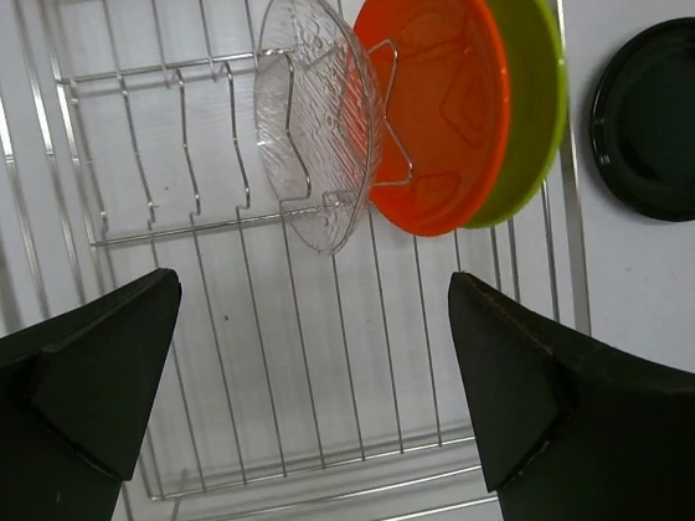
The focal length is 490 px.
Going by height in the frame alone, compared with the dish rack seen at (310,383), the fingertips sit higher.
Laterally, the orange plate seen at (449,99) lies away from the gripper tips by 6.7 cm to the right.
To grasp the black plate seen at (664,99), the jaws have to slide right.
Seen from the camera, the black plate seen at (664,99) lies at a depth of 36.9 cm.
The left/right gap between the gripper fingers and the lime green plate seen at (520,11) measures 9.4 cm to the right.
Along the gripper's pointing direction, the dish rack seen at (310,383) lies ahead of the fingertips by 6.4 cm.
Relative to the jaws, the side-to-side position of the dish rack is 0.9 cm to the left.
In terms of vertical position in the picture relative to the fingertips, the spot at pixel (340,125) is further up.
